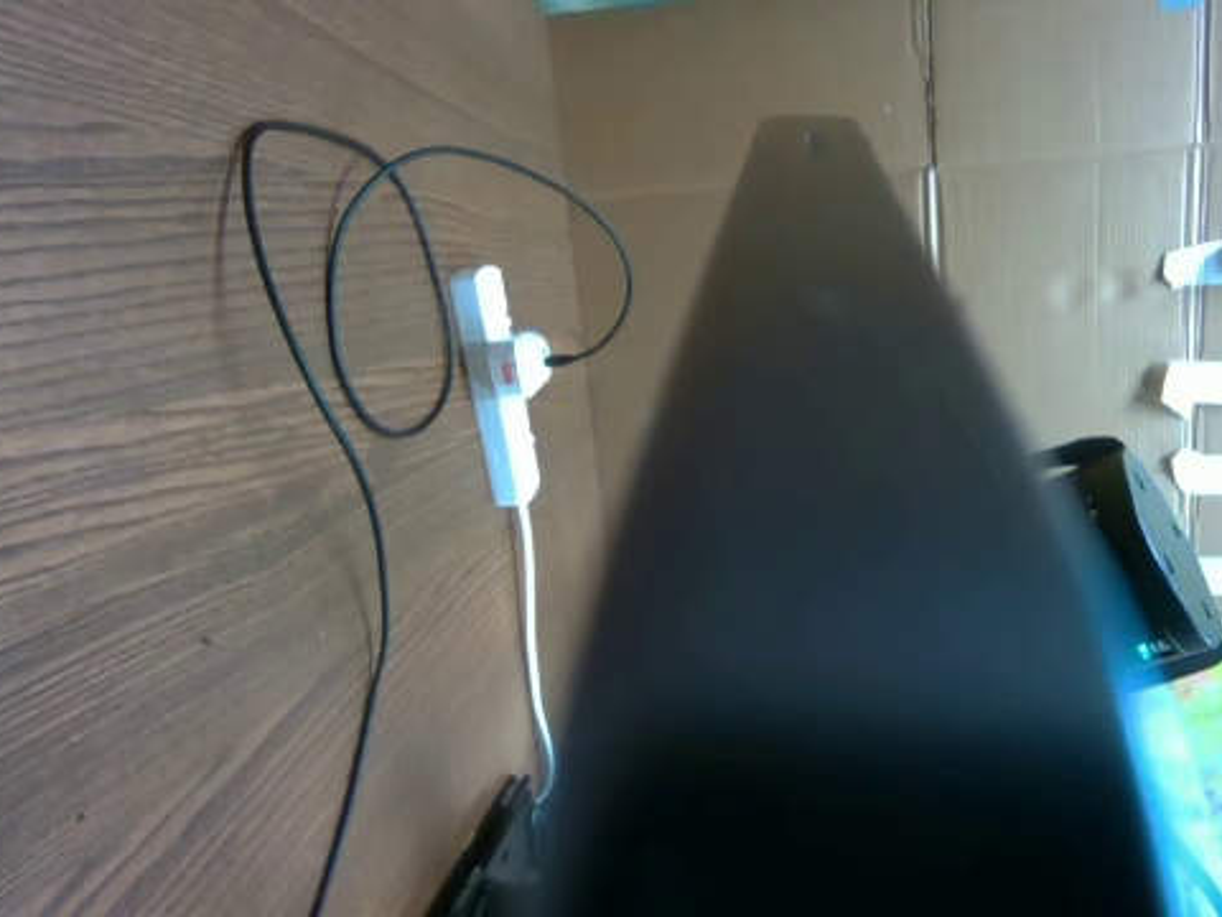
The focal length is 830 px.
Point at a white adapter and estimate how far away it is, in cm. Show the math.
Location: (507, 357)
Opposite edges: (488, 265), (534, 495)
Size in pixels = sqrt((534 - 488)^2 + (495 - 265)^2) = 235 px
Actual size: about 20.7 cm
Distance = focal length * actual size / size in pixels = 830 * 20.7 / 235 = 73.1 cm
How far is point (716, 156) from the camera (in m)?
0.99
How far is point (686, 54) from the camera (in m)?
0.98
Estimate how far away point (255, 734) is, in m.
0.41
